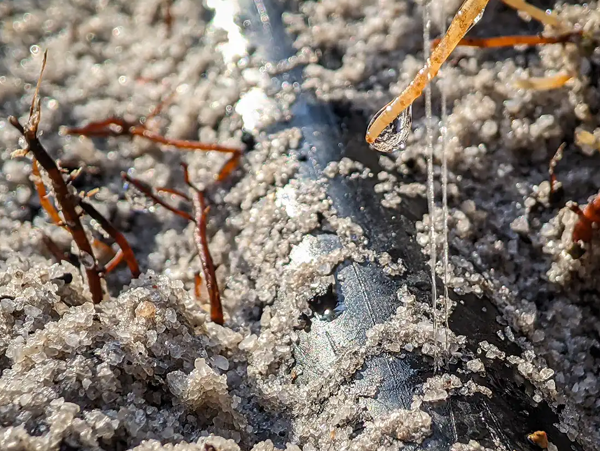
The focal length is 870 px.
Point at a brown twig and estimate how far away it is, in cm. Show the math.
Pixel: (58, 191)
Opposite edges: (43, 55), (100, 300)
Span in the image = sqrt((100 - 43)^2 + (300 - 55)^2) = 252 px
Real span: about 2.3 cm
Distance = focal length * real span / span in the image = 870 * 2.3 / 252 = 7.9 cm
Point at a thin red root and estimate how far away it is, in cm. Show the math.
Pixel: (514, 40)
Opposite edges: (431, 44), (581, 34)
Span in the image = sqrt((581 - 431)^2 + (44 - 34)^2) = 150 px
Real span: about 1.6 cm
Distance = focal length * real span / span in the image = 870 * 1.6 / 150 = 9.3 cm
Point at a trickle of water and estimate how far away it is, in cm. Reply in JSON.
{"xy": [429, 182], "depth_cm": 8.2}
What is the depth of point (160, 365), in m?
0.07
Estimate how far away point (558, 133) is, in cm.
9.1
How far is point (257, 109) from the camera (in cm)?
9.8
